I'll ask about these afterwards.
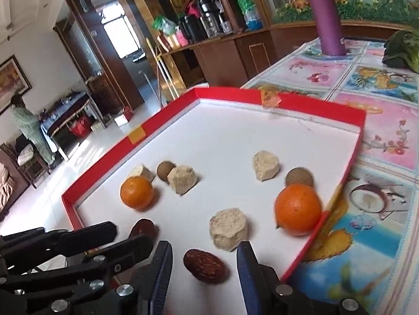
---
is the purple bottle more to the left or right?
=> right
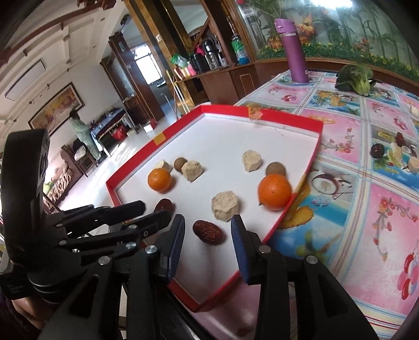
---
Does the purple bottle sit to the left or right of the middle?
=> right
